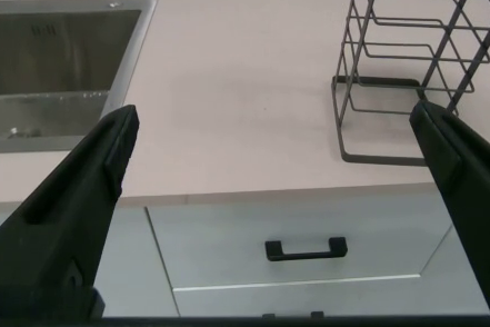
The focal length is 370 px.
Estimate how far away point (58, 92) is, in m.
0.793
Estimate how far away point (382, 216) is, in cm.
43.9
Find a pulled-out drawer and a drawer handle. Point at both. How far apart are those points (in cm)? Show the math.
Pulled-out drawer: at (223, 241), depth ≈ 45.9 cm
Drawer handle: at (337, 243), depth ≈ 47.4 cm
Offset across the image ≈ 14.6 cm
Depth offset = 47.4 - 45.9 = 1.5 cm
Distance = √(offset across the image² + depth offset²) = √(14.6² + 1.5²) = 14.7 cm
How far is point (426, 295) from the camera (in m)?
0.611
